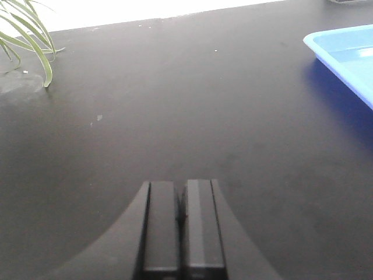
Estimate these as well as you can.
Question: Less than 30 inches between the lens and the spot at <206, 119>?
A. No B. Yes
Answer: B. Yes

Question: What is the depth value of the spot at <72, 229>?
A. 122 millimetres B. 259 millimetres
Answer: B. 259 millimetres

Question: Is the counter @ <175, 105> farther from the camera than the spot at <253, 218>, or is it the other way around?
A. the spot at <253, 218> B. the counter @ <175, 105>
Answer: B. the counter @ <175, 105>

